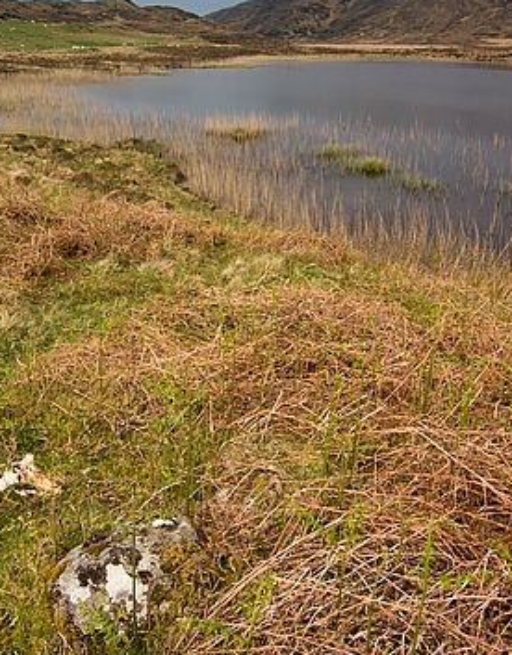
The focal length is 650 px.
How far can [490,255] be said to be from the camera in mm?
12144

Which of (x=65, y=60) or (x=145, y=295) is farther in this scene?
(x=65, y=60)

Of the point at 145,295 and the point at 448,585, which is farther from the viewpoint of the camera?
the point at 145,295

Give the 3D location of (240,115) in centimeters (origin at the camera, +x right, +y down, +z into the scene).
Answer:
(-67, -855, 2696)

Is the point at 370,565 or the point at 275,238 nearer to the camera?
the point at 370,565

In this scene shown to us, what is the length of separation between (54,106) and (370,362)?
2604 centimetres

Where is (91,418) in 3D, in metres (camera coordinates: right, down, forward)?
(-1.35, 0.75, 5.26)

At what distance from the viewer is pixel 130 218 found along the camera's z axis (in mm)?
11764

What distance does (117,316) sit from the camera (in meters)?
7.71

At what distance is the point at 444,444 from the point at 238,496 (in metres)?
1.35

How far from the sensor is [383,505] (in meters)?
3.55

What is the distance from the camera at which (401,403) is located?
496cm

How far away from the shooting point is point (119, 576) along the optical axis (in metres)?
3.47

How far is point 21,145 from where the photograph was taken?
1841 centimetres

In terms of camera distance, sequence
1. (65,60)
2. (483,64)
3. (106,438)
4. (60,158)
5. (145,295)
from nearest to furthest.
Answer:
(106,438)
(145,295)
(60,158)
(65,60)
(483,64)

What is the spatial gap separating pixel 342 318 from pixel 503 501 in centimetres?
303

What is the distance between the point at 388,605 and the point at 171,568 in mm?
1218

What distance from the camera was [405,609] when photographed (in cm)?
300

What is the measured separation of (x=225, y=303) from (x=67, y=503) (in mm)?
3217

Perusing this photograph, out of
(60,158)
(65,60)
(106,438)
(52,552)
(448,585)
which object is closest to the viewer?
(448,585)

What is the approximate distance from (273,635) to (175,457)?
74.4 inches

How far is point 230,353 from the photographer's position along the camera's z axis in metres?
5.77

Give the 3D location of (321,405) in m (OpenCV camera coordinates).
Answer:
(0.50, 0.61, 5.01)
